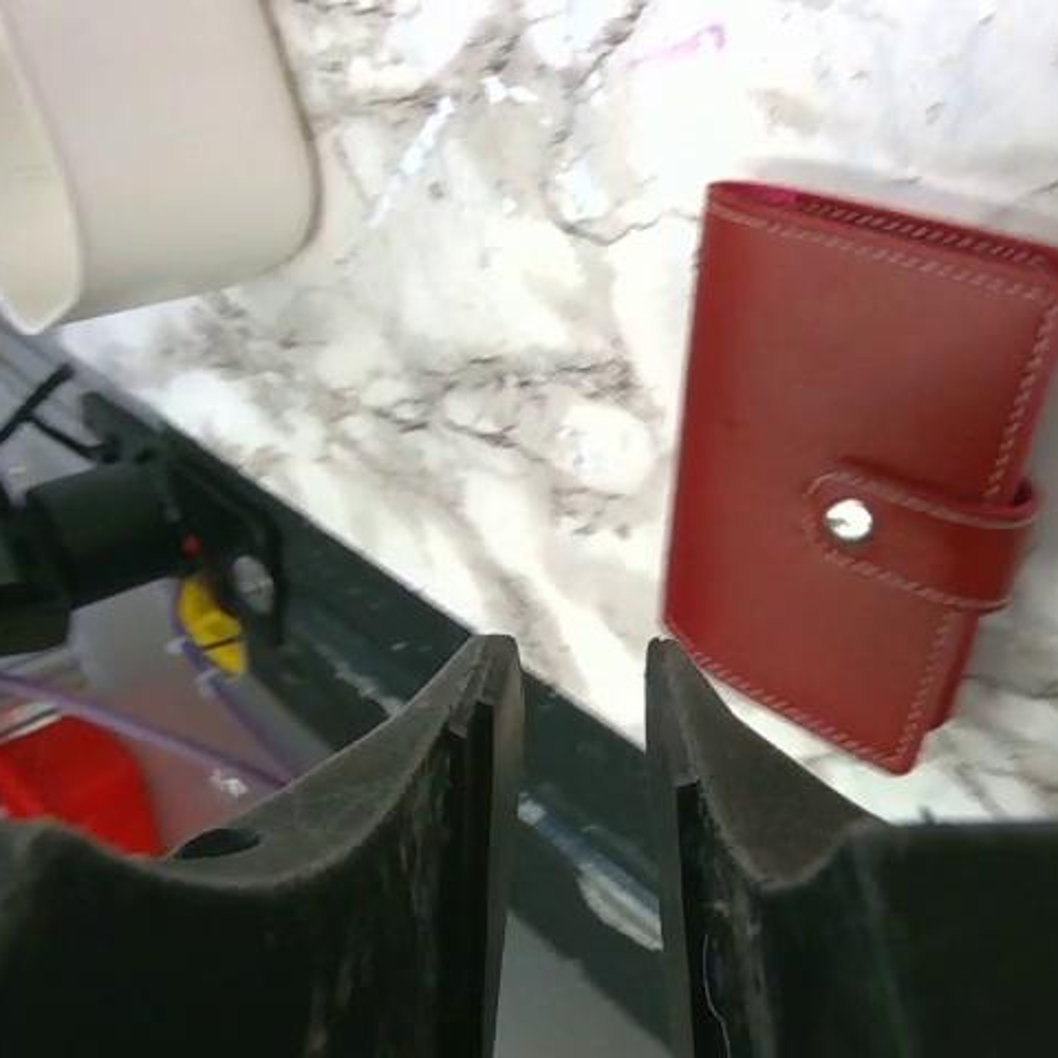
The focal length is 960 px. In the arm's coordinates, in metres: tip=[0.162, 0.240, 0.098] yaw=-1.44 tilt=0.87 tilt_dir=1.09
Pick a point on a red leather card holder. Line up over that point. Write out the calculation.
Red leather card holder: pixel (884, 318)
Going straight down, the gripper lands at: (813, 533)
Error right in the image ≈ 0.010 m
Error up in the image ≈ 0.043 m
Image right, in the arm's axes = (cos(yaw), sin(yaw)) = (cos(-1.44), sin(-1.44)) = (0.130, -0.991)
Image up, in the arm's axes = (-sin(yaw), cos(yaw)) = (0.991, 0.130)
Move = error right × image right + error up × image up = 0.010 × (0.130, -0.991) + 0.043 × (0.991, 0.130) = (0.044, -0.004) m
Goal = tip + move = (0.162, 0.240) + (0.044, -0.004) = (0.206, 0.236) m
Length of the move = √(0.044² + (-0.004)²) = 0.044 m
Lined up to begin with (within 0.02 m)? 0.044 ≥ 0.02, so no
